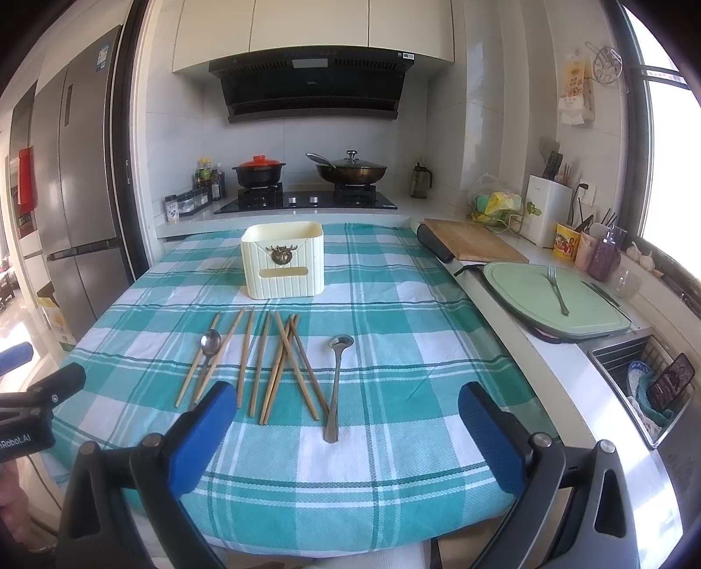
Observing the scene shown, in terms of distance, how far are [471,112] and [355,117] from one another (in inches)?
25.65

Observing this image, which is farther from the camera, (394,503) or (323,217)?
(323,217)

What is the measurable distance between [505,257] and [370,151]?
1.048 metres

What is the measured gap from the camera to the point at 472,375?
0.362 meters

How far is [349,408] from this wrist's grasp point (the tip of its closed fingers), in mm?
212

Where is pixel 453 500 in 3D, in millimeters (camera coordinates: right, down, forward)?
(111, 205, 208)

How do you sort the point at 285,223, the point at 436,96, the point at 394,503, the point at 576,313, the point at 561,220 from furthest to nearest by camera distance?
the point at 436,96 > the point at 561,220 > the point at 285,223 > the point at 576,313 > the point at 394,503

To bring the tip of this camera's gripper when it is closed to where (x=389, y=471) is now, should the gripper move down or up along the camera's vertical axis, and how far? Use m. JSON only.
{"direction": "down", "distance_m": 0.142}

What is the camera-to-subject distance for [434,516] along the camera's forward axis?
19.6 centimetres

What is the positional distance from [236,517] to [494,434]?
0.838 ft

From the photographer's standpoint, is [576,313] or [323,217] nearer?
[576,313]

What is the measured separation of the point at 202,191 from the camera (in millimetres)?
1096

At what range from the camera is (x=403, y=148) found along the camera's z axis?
4.242 ft

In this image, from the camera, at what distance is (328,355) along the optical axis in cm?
40.3

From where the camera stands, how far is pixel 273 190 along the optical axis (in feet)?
3.665

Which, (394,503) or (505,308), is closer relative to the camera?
(394,503)

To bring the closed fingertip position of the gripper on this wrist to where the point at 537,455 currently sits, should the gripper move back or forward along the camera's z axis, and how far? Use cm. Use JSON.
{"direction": "back", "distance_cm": 7.4}

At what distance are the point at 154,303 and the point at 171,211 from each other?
626 millimetres

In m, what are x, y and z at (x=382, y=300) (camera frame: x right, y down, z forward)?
(0.072, -0.004, 0.536)

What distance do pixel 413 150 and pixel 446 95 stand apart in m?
0.417

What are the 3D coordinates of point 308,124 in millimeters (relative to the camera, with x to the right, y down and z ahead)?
(-203, -957, 1204)

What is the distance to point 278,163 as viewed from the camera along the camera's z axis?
3.507 feet

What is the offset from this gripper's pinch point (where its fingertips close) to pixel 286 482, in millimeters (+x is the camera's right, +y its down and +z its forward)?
(-63, 148, 97)

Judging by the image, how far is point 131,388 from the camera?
30.1cm

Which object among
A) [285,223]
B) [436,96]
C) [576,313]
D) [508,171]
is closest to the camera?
[576,313]

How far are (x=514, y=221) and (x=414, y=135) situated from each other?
793mm

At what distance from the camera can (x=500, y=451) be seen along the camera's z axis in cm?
6.9
